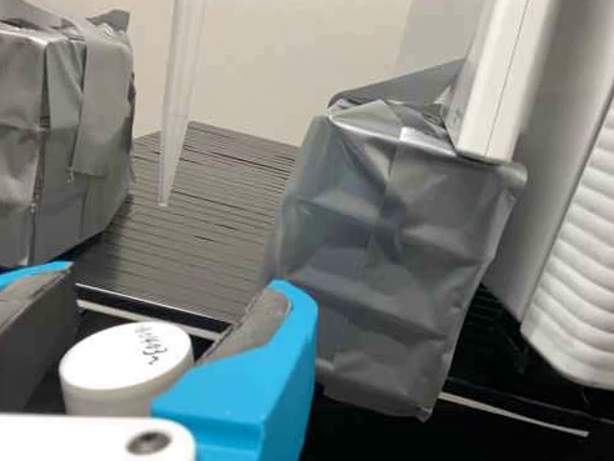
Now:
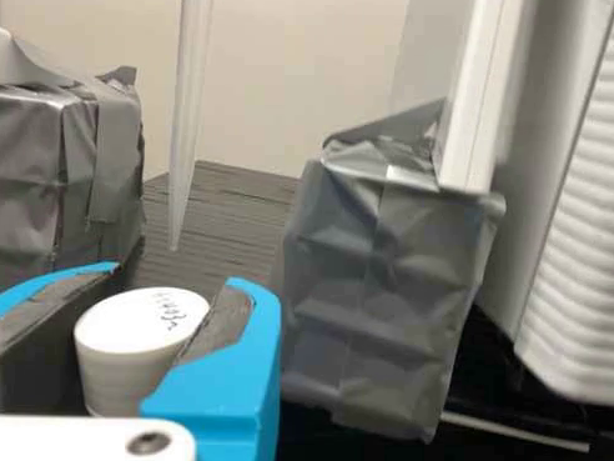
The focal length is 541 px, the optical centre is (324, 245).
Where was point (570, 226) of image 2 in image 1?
[594, 202]
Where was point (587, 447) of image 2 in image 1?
[586, 433]
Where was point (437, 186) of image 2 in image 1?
[454, 151]
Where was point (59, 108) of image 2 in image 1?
[42, 44]
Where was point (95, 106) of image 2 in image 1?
[82, 47]
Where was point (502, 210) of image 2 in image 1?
[522, 181]
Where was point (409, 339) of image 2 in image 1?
[412, 314]
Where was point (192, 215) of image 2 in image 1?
[183, 176]
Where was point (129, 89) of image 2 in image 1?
[121, 35]
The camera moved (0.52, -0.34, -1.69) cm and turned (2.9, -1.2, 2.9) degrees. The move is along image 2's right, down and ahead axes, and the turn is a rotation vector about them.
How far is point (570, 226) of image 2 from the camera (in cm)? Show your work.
Match in image 1: (594, 202)
Lens distortion: small
With the camera's turn undone = (594, 202) rotated by (-2.9, 1.2, -2.9) degrees = (605, 215)
Parallax in x = 605 - 570 = 35 px
Pixels from centre = 605 - 324 = 281 px
Depth = (focal length * move right - pixels from centre * move ahead) / parallax = (541 * 0.52 - 281 * (-1.69)) / 35 = (281.32 - (-474.89)) / 35 = 756.21 / 35 = 21.6 cm
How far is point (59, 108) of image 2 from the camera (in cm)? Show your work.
Match in image 1: (42, 44)
Lens distortion: too large to triangulate
Depth by eye ≈ 26.7 cm
